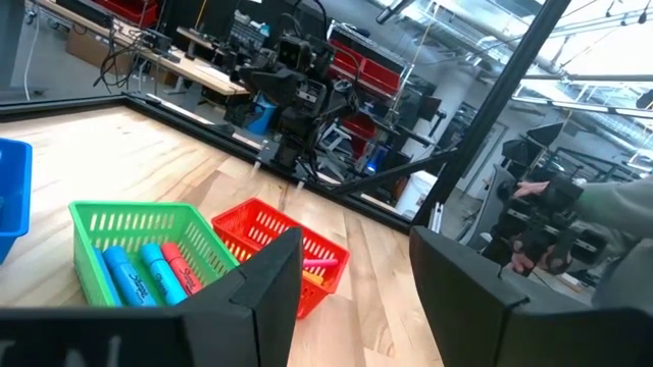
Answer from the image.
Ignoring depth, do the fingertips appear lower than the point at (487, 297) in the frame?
No.
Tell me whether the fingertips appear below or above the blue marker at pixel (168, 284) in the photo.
In the photo, the fingertips are above the blue marker at pixel (168, 284).
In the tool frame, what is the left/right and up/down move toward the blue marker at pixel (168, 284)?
Move the gripper 15.5 cm to the left and 12.9 cm down.
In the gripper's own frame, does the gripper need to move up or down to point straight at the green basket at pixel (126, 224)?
Move down.
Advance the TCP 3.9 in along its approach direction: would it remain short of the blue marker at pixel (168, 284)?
Yes
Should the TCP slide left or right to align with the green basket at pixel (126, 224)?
The answer is left.
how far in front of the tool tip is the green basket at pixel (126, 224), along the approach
Close to 18.5 cm.
